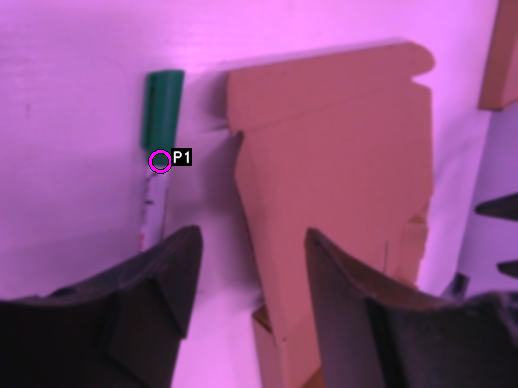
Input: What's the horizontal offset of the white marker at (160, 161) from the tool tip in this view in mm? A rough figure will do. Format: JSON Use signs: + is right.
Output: {"right_mm": -40}
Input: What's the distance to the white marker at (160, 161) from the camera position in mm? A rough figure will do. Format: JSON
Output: {"answer_mm": 137}
